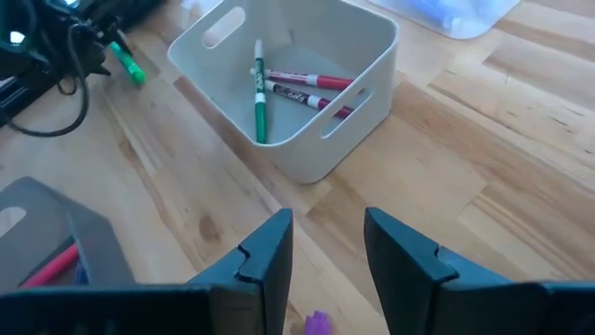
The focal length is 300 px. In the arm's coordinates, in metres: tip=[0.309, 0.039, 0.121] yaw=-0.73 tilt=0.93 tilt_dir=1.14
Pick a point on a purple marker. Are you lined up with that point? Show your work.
Purple marker: pixel (317, 322)
Where the gripper would land if lowered straight down: (385, 278)
Error right in the picture ≈ -0.047 m
Error up in the picture ≈ -0.029 m
Picture right, in the arm's axes = (cos(yaw), sin(yaw)) = (cos(-0.73), sin(-0.73)) = (0.745, -0.667)
Picture up, in the arm's axes = (-sin(yaw), cos(yaw)) = (0.667, 0.745)
Move = error right × picture right + error up × picture up = -0.047 × (0.745, -0.667) + (-0.029) × (0.667, 0.745) = (-0.054, 0.010) m
Target = tip + move = (0.309, 0.039) + (-0.054, 0.010) = (0.255, 0.049) m
Length of the move = √((-0.054)² + 0.010²) = 0.055 m
Lined up (within 0.02 m)? 0.055 ≥ 0.02, so no
